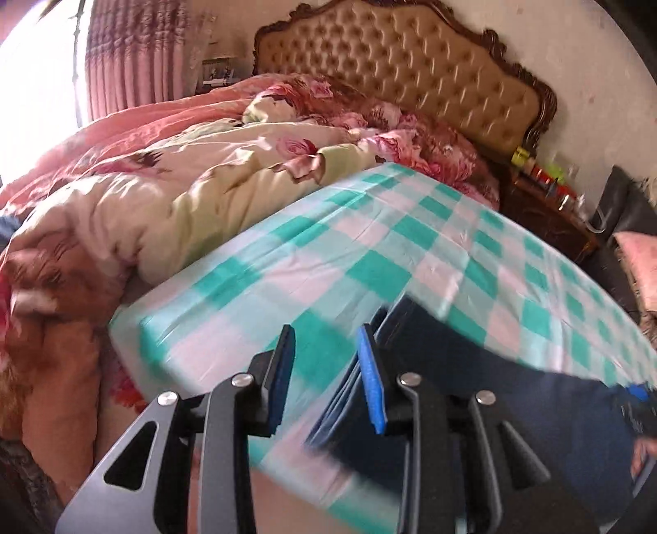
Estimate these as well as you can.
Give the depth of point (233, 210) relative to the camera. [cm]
37.2
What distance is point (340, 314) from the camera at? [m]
0.230
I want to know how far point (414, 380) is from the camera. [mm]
74
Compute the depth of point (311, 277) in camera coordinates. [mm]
259
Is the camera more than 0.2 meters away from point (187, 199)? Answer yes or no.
yes
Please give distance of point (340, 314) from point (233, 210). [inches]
9.9
